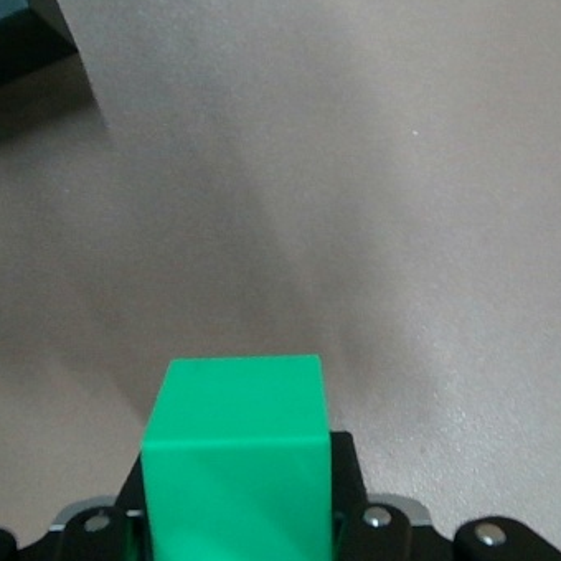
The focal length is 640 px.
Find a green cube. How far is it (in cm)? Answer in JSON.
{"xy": [235, 443], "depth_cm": 12.0}
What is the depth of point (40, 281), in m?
0.18
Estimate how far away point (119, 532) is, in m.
0.11
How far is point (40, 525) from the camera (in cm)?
18.5
